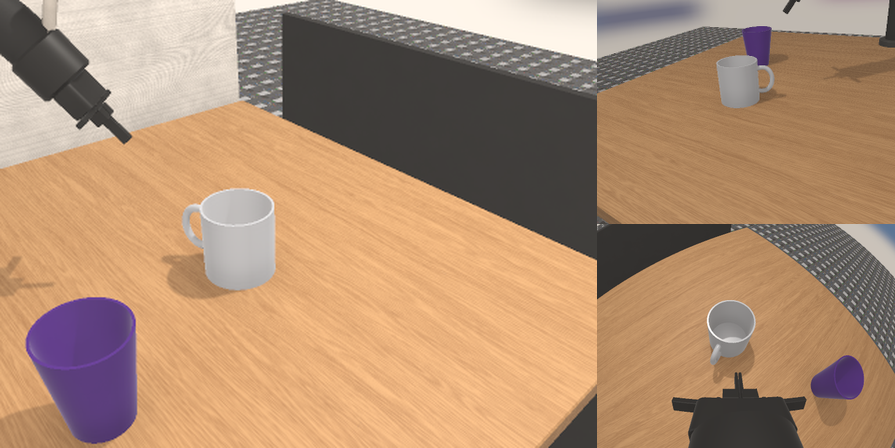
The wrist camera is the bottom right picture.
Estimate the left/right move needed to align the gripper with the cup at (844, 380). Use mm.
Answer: 259 to the right
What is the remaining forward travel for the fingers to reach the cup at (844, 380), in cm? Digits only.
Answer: 10.9
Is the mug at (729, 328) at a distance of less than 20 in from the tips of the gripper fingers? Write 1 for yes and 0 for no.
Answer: 1
